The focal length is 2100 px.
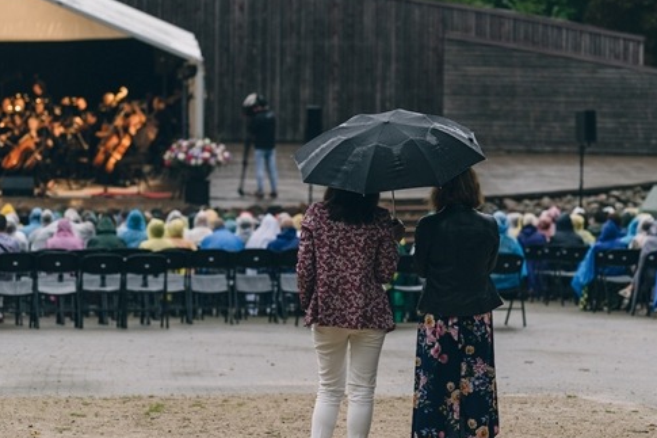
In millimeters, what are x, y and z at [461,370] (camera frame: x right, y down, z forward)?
(669, 764, 10539)

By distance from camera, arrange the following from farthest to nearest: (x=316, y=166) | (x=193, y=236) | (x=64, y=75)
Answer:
1. (x=64, y=75)
2. (x=193, y=236)
3. (x=316, y=166)

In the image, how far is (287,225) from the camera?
877 inches

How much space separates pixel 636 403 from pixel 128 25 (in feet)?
66.0

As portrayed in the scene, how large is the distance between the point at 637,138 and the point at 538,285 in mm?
16593

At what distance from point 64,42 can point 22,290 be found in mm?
17261

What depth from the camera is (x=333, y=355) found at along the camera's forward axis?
1051 centimetres

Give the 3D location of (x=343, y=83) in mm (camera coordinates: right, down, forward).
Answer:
(302, -2741, 42429)

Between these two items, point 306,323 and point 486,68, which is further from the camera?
point 486,68

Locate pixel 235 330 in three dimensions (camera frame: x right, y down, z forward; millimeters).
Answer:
(-907, 1078, 20342)

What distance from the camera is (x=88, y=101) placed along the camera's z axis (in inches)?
1479

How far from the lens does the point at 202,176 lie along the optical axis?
31.6 metres

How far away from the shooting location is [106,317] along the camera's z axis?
21165 mm

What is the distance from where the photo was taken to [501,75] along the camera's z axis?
41.1 meters

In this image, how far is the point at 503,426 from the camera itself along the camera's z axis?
519 inches

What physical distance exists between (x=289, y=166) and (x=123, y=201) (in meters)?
7.02

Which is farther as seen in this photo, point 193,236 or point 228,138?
point 228,138

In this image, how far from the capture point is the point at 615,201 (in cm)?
3542

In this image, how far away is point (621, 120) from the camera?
40570 millimetres

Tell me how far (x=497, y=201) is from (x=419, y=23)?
9.00m

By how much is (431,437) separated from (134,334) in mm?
9589

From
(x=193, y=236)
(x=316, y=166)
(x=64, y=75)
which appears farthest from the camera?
(x=64, y=75)

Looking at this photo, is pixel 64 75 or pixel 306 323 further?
pixel 64 75
